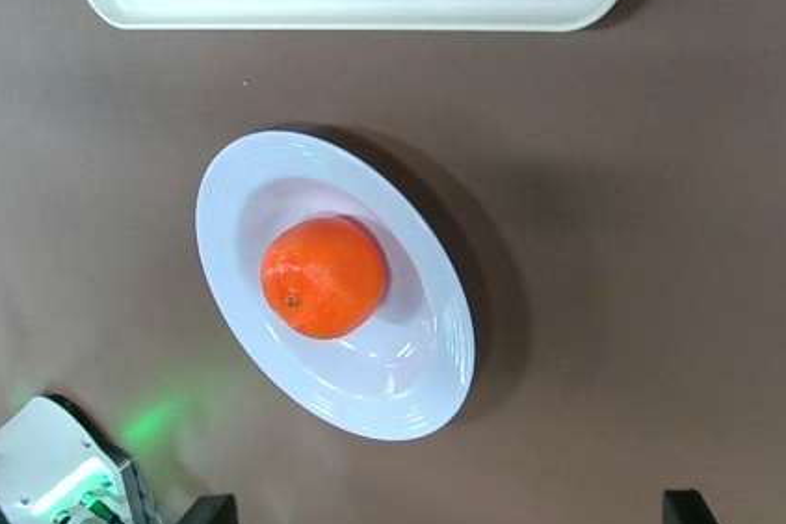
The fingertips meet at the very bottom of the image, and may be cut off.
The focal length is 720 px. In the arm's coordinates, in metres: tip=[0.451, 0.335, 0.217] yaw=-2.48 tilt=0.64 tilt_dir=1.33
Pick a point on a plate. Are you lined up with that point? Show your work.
Plate: at (394, 378)
Going straight down, the gripper lands at: (712, 172)
Offset right in the image ≈ -0.178 m
Offset up in the image ≈ -0.172 m
Image right, in the arm's axes = (cos(yaw), sin(yaw)) = (cos(-2.48), sin(-2.48)) = (-0.789, -0.614)
Image up, in the arm's axes = (-sin(yaw), cos(yaw)) = (0.614, -0.789)
Move = offset right × image right + offset up × image up = -0.178 × (-0.789, -0.614) + (-0.172) × (0.614, -0.789) = (0.035, 0.245) m
Goal = tip + move = (0.451, 0.335) + (0.035, 0.245) = (0.486, 0.580) m
Distance to move = √(0.035² + 0.245²) = 0.247 m
Lined up (within 0.02 m)? 0.247 ≥ 0.02, so no
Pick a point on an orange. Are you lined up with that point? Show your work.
Orange: at (324, 274)
Going straight down, the gripper lands at: (712, 172)
Offset right in the image ≈ -0.197 m
Offset up in the image ≈ -0.081 m
Image right, in the arm's axes = (cos(yaw), sin(yaw)) = (cos(-2.48), sin(-2.48)) = (-0.789, -0.614)
Image up, in the arm's axes = (-sin(yaw), cos(yaw)) = (0.614, -0.789)
Move = offset right × image right + offset up × image up = -0.197 × (-0.789, -0.614) + (-0.081) × (0.614, -0.789) = (0.106, 0.185) m
Goal = tip + move = (0.451, 0.335) + (0.106, 0.185) = (0.557, 0.520) m
Distance to move = √(0.106² + 0.185²) = 0.213 m
Lined up (within 0.02 m)? 0.213 ≥ 0.02, so no
